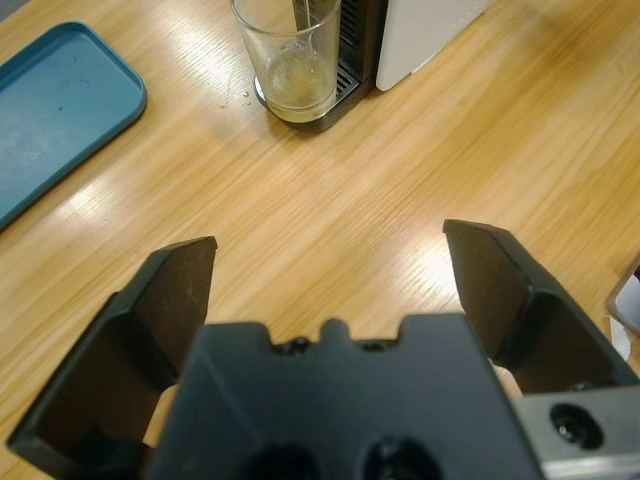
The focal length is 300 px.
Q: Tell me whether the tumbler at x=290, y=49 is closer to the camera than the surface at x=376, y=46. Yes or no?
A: yes
